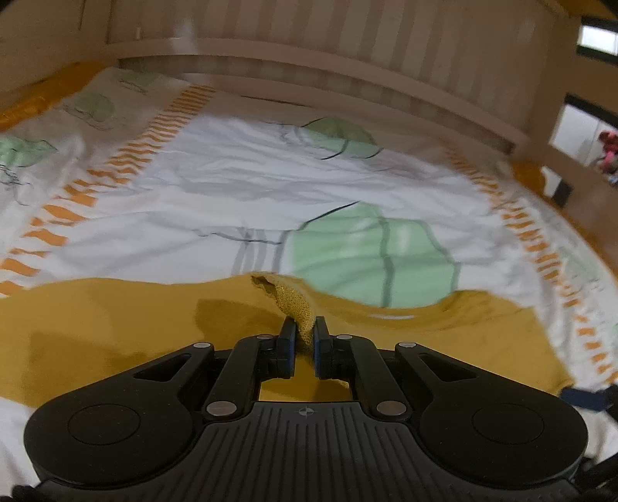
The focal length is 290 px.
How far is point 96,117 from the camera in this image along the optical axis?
443 mm

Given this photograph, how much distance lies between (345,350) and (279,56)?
96.4cm

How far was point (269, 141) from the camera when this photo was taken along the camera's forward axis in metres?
0.578

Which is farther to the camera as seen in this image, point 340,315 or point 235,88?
point 235,88

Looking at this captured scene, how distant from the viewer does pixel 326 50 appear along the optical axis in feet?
2.567

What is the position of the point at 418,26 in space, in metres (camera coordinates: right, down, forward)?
(0.398, -0.817, 0.704)

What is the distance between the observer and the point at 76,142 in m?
0.372

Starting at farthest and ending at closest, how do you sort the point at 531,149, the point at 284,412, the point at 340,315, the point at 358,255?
the point at 531,149, the point at 358,255, the point at 340,315, the point at 284,412

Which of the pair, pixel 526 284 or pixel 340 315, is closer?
pixel 340 315

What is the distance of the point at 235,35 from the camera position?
0.729 metres

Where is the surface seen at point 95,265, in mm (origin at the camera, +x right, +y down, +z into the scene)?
(-207, 6, 230)

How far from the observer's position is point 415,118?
88.1 centimetres

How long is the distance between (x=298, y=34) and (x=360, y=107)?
337 mm

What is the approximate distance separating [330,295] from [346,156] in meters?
0.406

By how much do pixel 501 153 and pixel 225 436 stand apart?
1.324 metres

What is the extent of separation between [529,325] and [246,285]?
13.61 inches

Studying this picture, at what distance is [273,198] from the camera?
0.370 m

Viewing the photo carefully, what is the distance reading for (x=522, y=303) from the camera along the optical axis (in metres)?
0.321

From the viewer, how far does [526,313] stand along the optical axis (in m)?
0.294

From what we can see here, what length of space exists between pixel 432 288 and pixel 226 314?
228mm

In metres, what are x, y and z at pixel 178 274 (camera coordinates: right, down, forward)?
(-0.119, 0.014, 0.253)

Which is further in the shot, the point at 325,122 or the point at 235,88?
the point at 235,88

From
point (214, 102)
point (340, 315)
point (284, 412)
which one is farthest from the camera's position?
point (214, 102)
